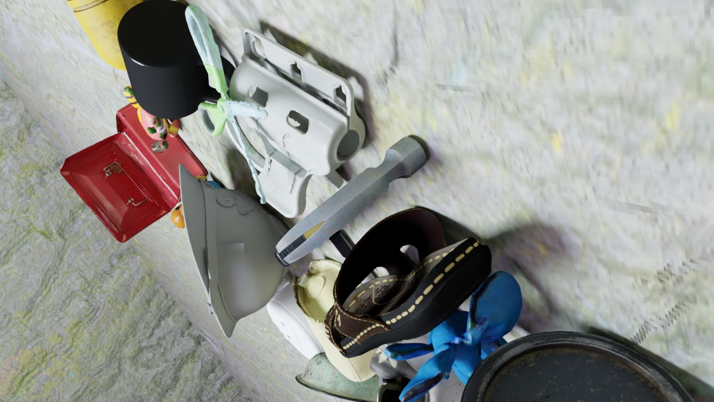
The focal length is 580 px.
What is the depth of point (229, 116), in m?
0.472
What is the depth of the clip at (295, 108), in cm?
48.3
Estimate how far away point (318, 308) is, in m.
0.655
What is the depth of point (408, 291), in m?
0.437
